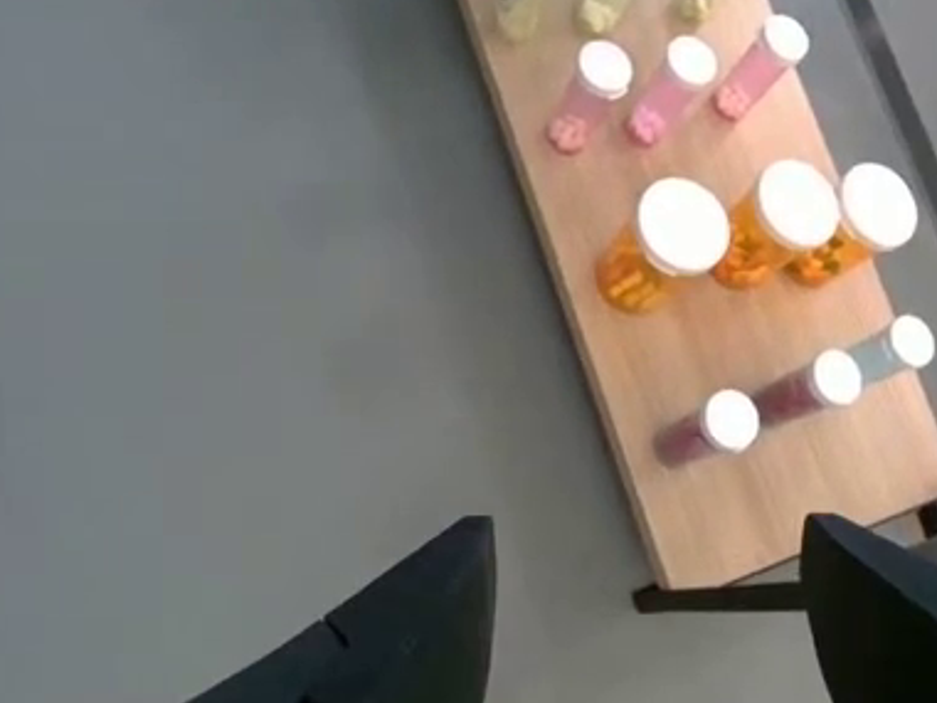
the bottle at <785, 213>, width
Report lengths in cm. Roughly is fine.
Answer: About 4 centimeters.
How long is the bottle at <785, 213> in actual size, in cm? Roughly is fine.
Answer: About 7 centimeters.
